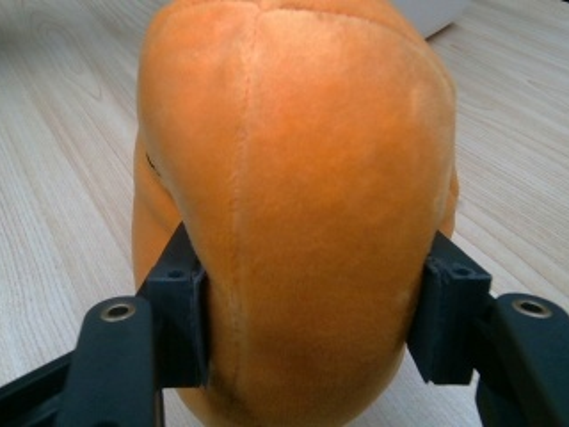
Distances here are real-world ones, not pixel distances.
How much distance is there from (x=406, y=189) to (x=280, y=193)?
2.3 cm

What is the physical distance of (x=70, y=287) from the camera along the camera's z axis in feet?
0.615

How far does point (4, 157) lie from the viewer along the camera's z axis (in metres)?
0.250

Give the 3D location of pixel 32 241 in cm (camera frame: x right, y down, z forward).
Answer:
(-13.8, 1.5, 20.5)

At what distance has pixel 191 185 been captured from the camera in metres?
0.070

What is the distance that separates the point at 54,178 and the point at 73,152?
0.086 feet

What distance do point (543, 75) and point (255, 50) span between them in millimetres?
354

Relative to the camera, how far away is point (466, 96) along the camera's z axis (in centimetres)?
30.5

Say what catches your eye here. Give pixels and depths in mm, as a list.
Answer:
- desk (18,145): 258 mm
- orange plush ball (294,178): 65 mm

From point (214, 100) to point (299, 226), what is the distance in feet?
0.087

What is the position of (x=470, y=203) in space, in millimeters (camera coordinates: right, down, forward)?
(109, -6, 230)

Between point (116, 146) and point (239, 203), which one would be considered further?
point (116, 146)

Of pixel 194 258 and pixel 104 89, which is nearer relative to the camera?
pixel 194 258

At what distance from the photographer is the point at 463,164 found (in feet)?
0.826

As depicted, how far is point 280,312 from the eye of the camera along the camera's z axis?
71 millimetres

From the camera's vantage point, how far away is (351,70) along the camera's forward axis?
65mm

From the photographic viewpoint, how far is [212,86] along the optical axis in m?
0.067

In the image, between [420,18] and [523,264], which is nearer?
[523,264]
